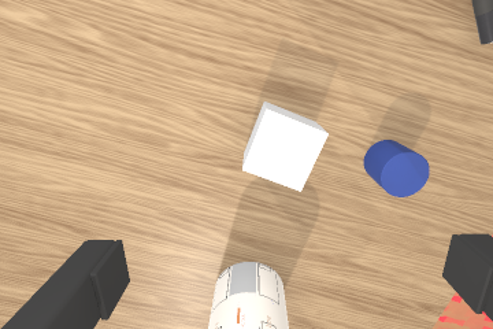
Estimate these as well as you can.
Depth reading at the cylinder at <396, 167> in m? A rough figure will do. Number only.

0.24

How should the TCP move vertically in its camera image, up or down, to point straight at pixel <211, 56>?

up

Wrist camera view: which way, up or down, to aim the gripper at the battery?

up

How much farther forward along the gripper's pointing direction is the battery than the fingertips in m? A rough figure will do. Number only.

0.17

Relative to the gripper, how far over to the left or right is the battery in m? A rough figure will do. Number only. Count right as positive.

+0.16

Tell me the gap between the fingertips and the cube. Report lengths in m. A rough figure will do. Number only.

0.13

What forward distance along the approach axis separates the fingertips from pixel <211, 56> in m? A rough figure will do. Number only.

0.18

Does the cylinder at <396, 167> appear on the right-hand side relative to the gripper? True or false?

True

